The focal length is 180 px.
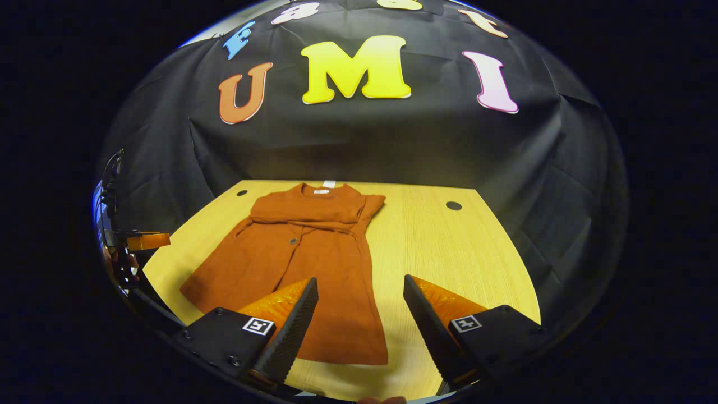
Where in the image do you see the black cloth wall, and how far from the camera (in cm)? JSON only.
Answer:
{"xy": [393, 146], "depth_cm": 56.3}

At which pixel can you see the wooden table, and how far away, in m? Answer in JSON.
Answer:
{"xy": [442, 247], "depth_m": 0.384}

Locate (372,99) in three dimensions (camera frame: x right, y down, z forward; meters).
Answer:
(0.036, -0.376, 0.463)

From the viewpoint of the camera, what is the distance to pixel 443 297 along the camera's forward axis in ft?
0.327

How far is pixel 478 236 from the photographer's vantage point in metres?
0.401

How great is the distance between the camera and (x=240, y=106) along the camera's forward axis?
0.514m

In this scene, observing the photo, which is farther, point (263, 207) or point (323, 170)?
point (323, 170)

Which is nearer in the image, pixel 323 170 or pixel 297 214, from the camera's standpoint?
pixel 297 214

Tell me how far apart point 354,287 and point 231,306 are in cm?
25.2

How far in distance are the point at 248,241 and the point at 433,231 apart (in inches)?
19.38

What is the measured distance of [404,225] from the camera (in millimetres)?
470

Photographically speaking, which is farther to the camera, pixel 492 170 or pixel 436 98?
pixel 492 170

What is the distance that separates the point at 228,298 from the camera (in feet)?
0.790

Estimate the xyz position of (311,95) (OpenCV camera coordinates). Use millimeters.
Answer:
(-167, -426, 481)

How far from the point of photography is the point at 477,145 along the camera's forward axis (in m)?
0.494

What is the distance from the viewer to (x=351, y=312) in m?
0.255

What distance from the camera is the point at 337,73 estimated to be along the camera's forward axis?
0.422 meters

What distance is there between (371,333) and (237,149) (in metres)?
0.893

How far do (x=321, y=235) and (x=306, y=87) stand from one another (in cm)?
55.3
